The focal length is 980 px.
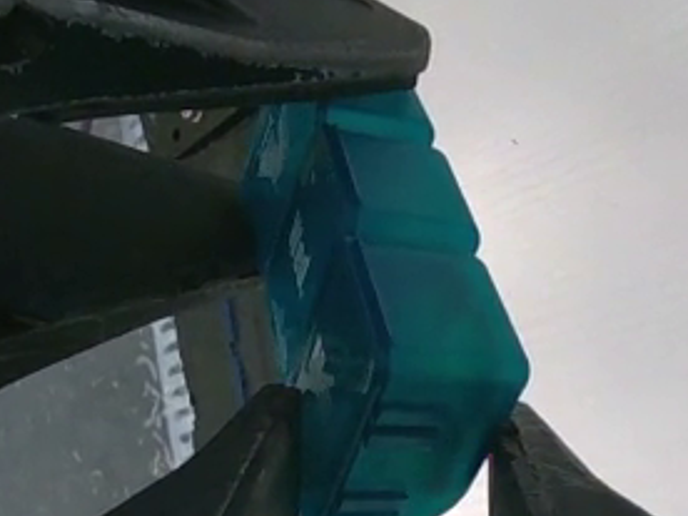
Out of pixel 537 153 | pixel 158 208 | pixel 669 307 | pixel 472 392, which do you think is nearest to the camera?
pixel 472 392

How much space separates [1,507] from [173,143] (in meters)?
0.31

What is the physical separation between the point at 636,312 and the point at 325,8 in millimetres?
160

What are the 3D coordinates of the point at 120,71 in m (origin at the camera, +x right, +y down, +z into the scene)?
(-0.029, -0.024, 0.130)

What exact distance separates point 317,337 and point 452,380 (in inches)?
1.06

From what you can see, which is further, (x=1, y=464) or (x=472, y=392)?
(x=1, y=464)

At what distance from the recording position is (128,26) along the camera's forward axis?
0.13m

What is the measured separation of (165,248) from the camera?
184 millimetres

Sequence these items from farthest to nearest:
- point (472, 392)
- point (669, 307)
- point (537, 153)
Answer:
point (537, 153), point (669, 307), point (472, 392)

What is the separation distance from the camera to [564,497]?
9.8 cm

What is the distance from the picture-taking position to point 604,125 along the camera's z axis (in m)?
0.29

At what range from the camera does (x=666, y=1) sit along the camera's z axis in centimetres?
27.9

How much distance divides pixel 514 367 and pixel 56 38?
70 mm

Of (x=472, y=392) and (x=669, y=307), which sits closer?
(x=472, y=392)

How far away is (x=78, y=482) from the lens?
56.0 cm

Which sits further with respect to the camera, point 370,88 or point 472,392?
point 370,88

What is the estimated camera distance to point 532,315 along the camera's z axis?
315 millimetres

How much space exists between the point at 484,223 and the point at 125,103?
213 mm

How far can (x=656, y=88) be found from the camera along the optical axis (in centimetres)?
28.1

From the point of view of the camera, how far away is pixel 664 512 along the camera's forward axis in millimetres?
275

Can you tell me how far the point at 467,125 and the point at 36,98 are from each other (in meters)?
0.23

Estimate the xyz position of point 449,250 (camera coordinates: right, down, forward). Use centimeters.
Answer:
(1.6, -0.1, 14.4)

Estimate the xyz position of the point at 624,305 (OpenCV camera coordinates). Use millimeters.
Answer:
(84, 14, 288)
